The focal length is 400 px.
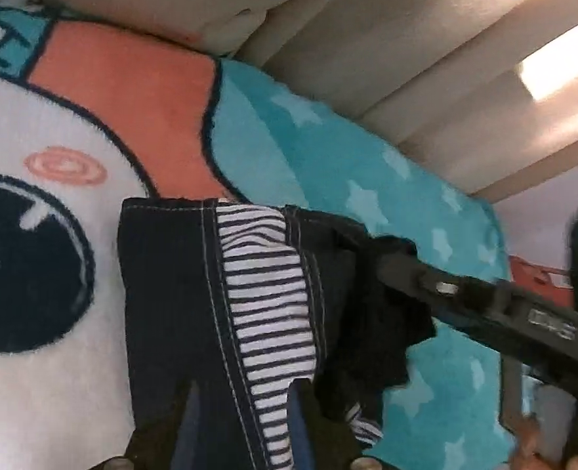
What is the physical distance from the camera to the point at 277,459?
0.170 m

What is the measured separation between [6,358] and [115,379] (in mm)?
54

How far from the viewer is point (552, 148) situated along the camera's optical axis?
0.508m

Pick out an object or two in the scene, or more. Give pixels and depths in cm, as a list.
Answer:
- beige upholstered headboard (543, 40): 33.6 cm

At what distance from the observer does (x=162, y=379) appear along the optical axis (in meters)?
0.172

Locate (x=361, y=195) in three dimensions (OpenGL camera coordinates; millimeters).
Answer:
(70, 38, -383)

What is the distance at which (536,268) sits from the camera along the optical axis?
0.763 meters

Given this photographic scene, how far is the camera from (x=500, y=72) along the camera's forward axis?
1.277ft

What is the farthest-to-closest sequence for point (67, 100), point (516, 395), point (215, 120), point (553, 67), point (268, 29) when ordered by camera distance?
point (516, 395) → point (553, 67) → point (268, 29) → point (215, 120) → point (67, 100)

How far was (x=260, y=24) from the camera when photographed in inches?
12.41

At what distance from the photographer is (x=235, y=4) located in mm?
252

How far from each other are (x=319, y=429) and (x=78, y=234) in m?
0.161

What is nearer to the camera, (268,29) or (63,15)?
(63,15)

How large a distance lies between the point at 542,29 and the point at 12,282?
1.606ft

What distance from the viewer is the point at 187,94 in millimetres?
279

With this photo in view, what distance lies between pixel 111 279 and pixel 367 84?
1.107 ft

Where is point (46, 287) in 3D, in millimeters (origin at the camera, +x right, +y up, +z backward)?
(-116, -23, -168)

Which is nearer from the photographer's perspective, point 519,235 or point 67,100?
point 67,100
